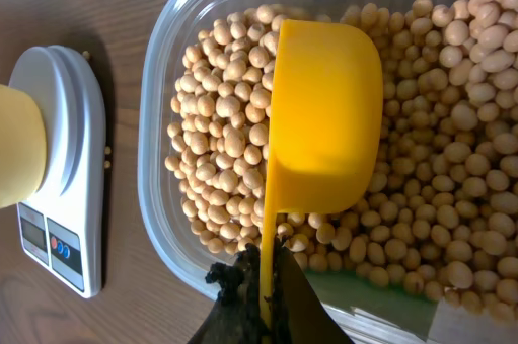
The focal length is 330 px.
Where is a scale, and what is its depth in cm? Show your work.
Pixel: (59, 213)
Edges: (53, 45), (69, 287)
Size in pixels = sqrt((69 - 53)^2 + (287 - 45)^2) = 243 px
Real size: about 21.9 cm
Distance = focal length * real size / size in pixels = 330 * 21.9 / 243 = 29.7 cm
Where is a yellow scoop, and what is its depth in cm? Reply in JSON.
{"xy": [326, 91], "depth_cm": 9.1}
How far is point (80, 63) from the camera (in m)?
0.279
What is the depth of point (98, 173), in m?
0.276
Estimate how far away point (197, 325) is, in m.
0.224
